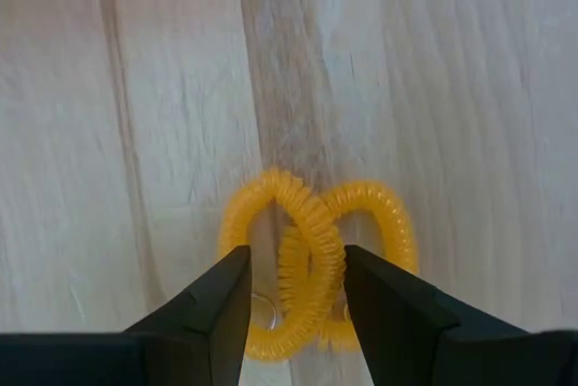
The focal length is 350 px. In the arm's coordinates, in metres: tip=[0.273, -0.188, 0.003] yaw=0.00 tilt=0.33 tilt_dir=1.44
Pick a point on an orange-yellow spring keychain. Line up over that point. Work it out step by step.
Orange-yellow spring keychain: at (309, 283)
Where the gripper would land: (291, 253)
Gap right in the picture ≈ 0.005 m
Gap up in the picture ≈ -0.009 m
Picture right, in the arm's axes = (cos(yaw), sin(yaw)) = (cos(0.00), sin(0.00)) = (1.000, 0.000)
Picture up, in the arm's axes = (-sin(yaw), cos(yaw)) = (0.000, 1.000)
Move = gap right × picture right + gap up × picture up = 0.005 × (1.000, 0.000) + (-0.009) × (0.000, 1.000) = (0.005, -0.009) m
Target = tip + move = (0.273, -0.188) + (0.005, -0.009) = (0.278, -0.197) m
Distance to move = √(0.005² + (-0.009)²) = 0.010 m
Lined up before the move (within 0.02 m)? 0.010 < 0.02, so yes
